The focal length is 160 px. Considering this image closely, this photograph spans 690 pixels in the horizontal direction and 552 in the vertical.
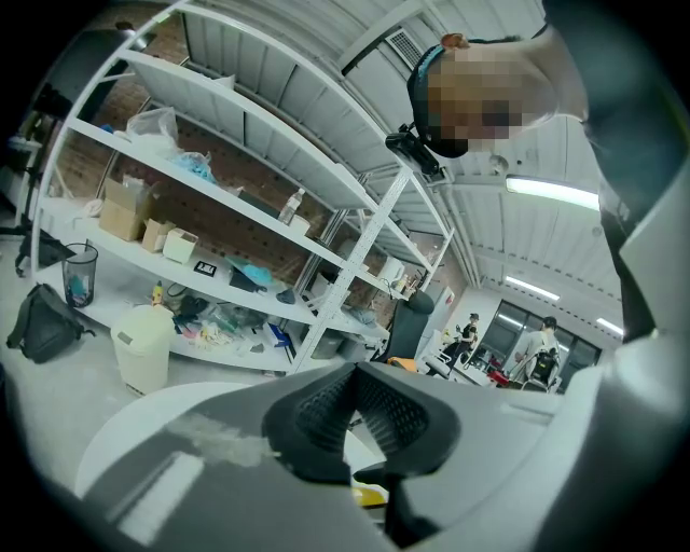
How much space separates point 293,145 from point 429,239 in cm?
230.0

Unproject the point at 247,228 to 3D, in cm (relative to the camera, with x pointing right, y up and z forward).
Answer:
(-78.8, 39.9, 111.8)

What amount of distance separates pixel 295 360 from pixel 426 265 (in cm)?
136.5

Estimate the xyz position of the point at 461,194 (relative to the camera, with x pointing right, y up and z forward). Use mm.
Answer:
(1618, 1214, 1902)

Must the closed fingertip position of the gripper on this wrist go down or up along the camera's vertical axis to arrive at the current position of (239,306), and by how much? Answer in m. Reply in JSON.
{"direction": "down", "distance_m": 0.152}

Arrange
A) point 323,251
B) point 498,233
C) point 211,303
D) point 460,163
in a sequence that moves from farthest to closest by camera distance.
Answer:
point 498,233 → point 460,163 → point 211,303 → point 323,251

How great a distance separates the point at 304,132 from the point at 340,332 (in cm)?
173.5

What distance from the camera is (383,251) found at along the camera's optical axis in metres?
1.879

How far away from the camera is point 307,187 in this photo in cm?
118.3

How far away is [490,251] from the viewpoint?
99.34 inches

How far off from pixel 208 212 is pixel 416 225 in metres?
1.956

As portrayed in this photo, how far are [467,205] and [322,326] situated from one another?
2.604 m

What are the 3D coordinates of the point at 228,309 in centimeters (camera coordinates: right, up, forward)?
(-87.4, -22.3, 101.2)

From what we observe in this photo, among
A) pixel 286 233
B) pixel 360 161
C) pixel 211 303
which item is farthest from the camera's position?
pixel 360 161

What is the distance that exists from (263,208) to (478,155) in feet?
6.983

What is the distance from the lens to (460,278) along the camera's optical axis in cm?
359.8

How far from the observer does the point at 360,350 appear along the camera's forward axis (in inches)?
55.47

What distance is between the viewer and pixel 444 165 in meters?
1.359

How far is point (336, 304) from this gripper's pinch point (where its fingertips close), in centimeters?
94.9

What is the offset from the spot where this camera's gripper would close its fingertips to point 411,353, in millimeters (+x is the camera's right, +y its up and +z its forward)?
(511, -562, 1128)

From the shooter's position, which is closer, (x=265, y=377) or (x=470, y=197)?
(x=265, y=377)

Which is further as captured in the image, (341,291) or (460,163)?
(460,163)

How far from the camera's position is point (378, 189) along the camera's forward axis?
1445mm

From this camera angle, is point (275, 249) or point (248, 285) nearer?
point (248, 285)

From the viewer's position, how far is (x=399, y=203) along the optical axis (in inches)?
57.98

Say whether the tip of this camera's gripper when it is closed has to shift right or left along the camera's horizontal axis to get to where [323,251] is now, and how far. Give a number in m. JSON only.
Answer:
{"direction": "left", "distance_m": 0.144}

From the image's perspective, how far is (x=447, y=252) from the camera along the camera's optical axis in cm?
281.7
